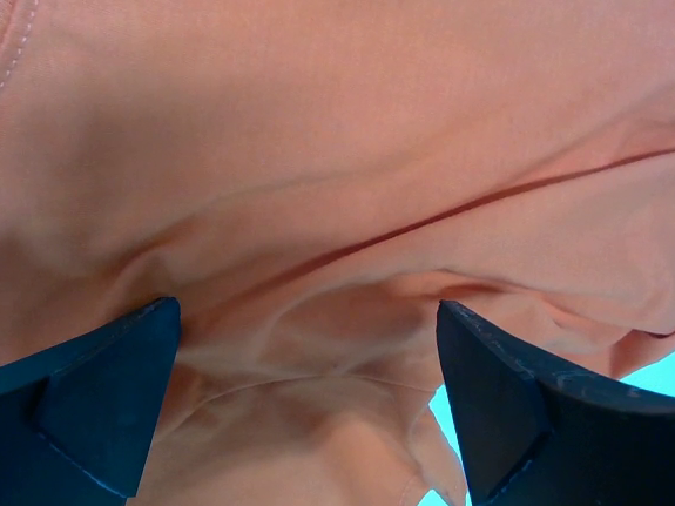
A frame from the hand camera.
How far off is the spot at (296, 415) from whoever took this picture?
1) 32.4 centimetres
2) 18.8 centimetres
2) 18.8 centimetres
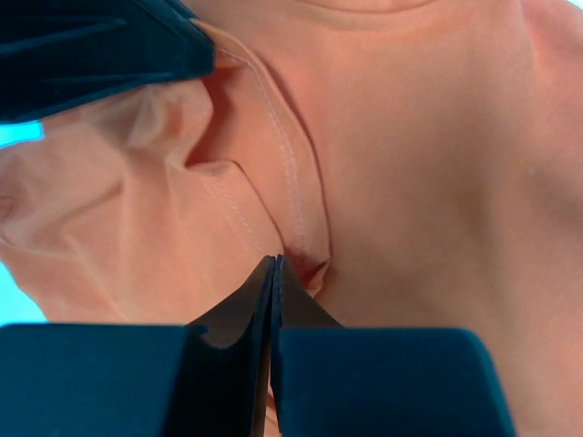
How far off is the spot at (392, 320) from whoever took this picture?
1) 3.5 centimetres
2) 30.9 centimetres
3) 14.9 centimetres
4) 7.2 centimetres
3) 14.9 centimetres
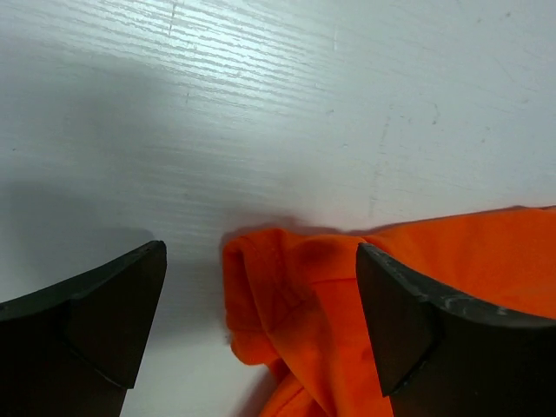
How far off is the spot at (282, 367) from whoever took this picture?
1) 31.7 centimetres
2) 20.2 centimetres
2) 20.2 centimetres
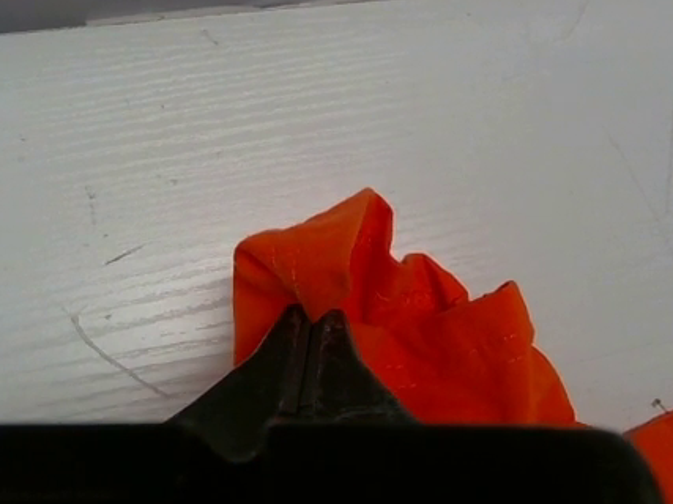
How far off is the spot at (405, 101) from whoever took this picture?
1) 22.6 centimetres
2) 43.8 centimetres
1) 22.6 centimetres
